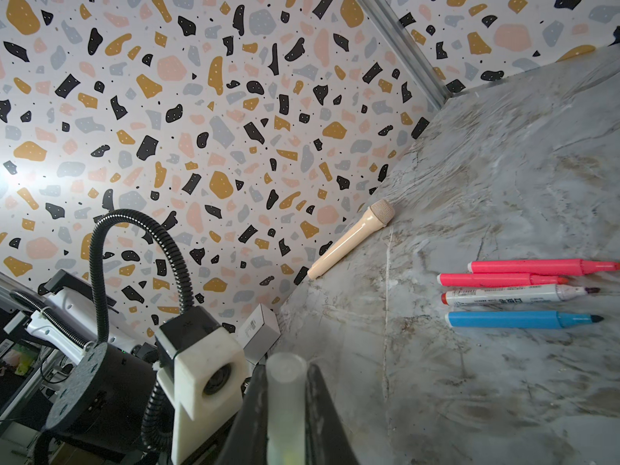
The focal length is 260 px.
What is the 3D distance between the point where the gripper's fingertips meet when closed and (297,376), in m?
0.011

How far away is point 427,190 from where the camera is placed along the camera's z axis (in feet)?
1.686

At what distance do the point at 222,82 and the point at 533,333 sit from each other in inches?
26.61

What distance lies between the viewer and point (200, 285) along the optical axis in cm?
67.9

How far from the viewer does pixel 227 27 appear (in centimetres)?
57.3

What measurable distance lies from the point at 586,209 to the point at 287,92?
566 millimetres

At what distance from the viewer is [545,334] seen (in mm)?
259

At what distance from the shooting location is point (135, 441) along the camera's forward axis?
0.184 meters

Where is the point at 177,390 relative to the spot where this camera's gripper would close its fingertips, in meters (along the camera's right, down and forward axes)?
(-0.061, 0.026, 0.035)

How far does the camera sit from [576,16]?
43.2 centimetres

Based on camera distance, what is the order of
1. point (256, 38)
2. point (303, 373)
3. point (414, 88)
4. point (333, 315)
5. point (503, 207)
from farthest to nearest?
1. point (414, 88)
2. point (256, 38)
3. point (333, 315)
4. point (503, 207)
5. point (303, 373)

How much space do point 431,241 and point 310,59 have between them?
1.612 feet

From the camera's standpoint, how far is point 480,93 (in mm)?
580

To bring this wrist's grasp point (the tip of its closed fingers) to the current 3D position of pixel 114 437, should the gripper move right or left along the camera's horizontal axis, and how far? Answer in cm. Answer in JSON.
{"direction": "left", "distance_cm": 13.2}

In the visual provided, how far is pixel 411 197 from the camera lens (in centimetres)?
53.9

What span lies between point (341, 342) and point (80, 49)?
765mm

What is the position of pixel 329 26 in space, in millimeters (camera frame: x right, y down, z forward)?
(43, -456, 623)

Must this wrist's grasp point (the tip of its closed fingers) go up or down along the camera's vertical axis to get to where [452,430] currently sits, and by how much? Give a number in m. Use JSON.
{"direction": "down", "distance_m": 0.126}

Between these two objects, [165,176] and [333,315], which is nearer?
[333,315]

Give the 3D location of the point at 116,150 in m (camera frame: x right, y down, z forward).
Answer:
(-0.451, -0.178, 0.567)

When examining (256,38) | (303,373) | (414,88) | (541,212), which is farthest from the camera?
(414,88)

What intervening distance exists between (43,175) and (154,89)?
310mm

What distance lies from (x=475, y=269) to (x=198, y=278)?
1.997ft

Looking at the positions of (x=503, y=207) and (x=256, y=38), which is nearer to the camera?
(x=503, y=207)

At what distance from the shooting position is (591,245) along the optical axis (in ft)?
0.907

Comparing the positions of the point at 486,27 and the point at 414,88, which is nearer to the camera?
the point at 486,27

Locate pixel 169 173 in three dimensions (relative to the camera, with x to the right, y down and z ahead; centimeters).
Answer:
(-34.5, -13.4, 60.6)
